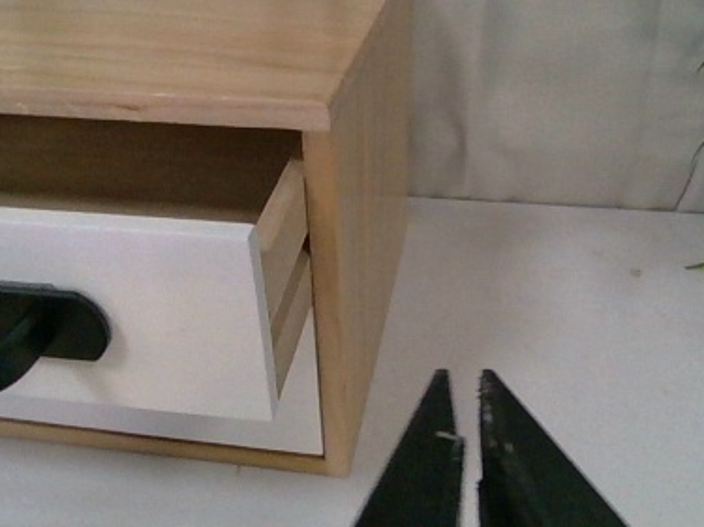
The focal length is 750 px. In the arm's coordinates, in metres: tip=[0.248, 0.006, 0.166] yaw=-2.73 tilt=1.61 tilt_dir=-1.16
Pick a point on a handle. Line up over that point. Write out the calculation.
Handle: at (66, 321)
Where the gripper would land: below the picture
Error right in the picture ~ -0.115 m
Error up in the picture ~ 0.123 m
Picture right, in the arm's axes = (cos(yaw), sin(yaw)) = (cos(-2.73), sin(-2.73)) = (-0.916, -0.400)
Picture up, in the arm's axes = (-sin(yaw), cos(yaw)) = (0.400, -0.916)
Move = error right * picture right + error up * picture up = -0.115 * (-0.916, -0.400) + 0.123 * (0.400, -0.916) = (0.155, -0.067) m
Target = tip + move = (0.248, 0.006) + (0.155, -0.067) = (0.403, -0.061) m
Length of the move = sqrt(0.155**2 + (-0.067)**2) = 0.169 m
Lined up to begin with (within 0.02 m)? 0.169 >= 0.02, so no
